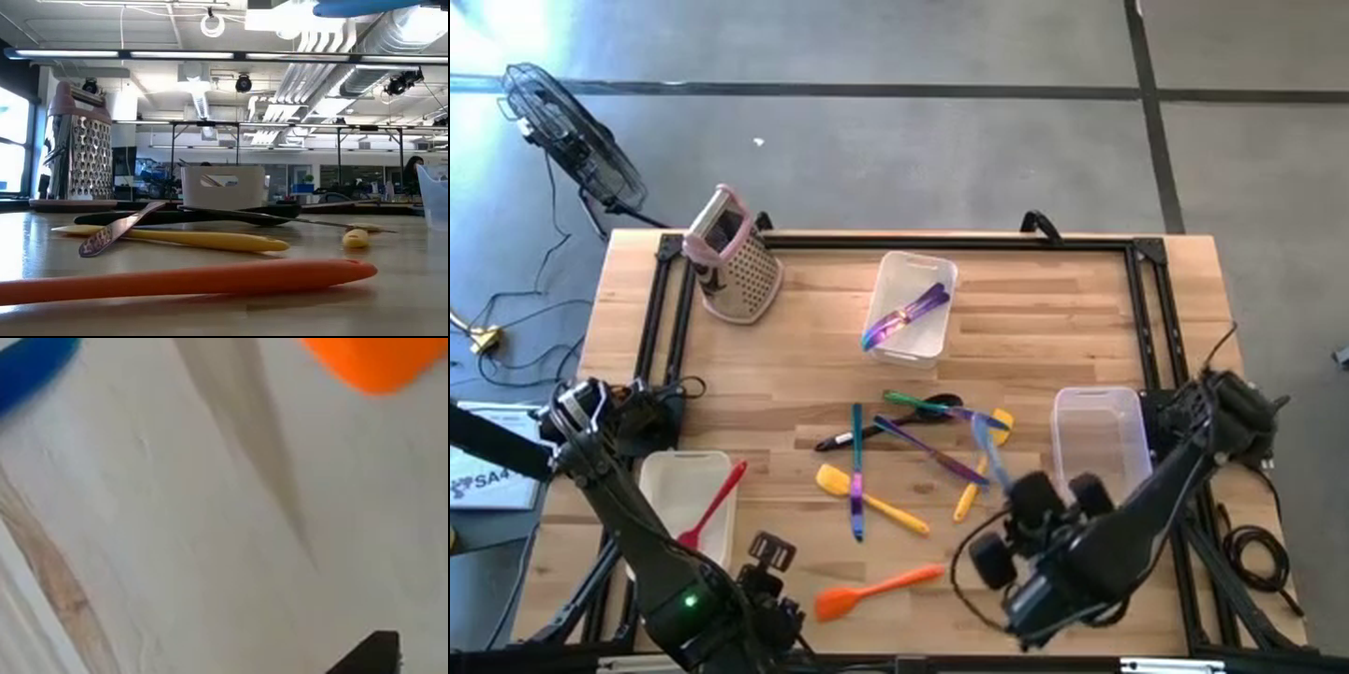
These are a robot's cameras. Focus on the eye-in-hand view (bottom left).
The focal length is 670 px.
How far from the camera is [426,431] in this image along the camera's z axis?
22.4 cm

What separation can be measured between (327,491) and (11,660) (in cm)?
15.1

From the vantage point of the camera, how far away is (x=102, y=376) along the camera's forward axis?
0.26 m

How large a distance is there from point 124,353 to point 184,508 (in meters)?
0.06

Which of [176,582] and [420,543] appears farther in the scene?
[176,582]

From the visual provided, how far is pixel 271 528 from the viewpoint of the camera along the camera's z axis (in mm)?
249

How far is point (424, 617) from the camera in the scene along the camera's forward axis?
0.23 metres

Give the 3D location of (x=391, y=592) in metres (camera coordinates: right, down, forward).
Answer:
(0.060, 0.031, 0.237)

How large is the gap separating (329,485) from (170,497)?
60 millimetres

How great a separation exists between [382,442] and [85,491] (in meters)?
0.11

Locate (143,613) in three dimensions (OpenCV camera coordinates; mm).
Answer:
(-30, 42, 274)

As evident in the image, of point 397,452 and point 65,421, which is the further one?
point 65,421

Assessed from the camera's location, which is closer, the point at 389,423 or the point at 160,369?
the point at 389,423

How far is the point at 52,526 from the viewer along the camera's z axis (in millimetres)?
280

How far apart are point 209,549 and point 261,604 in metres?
0.03

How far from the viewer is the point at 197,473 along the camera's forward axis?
256 millimetres

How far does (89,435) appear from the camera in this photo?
268 millimetres

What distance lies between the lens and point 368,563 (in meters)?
0.24

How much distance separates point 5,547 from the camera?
0.29 m

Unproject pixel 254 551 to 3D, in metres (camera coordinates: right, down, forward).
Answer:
(0.012, 0.017, 0.253)

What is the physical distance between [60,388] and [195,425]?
51 millimetres
